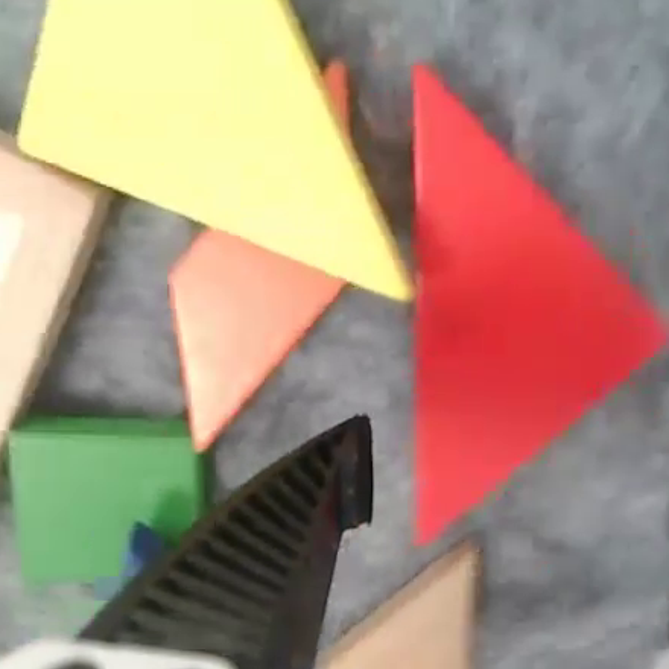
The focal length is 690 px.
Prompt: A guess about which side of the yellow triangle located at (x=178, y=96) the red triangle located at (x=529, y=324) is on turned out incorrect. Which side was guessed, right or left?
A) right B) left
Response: B

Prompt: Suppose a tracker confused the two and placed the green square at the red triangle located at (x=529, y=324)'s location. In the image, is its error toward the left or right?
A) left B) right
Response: B

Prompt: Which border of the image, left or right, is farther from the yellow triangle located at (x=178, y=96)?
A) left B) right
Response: B

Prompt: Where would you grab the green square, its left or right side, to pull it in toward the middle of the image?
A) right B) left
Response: A

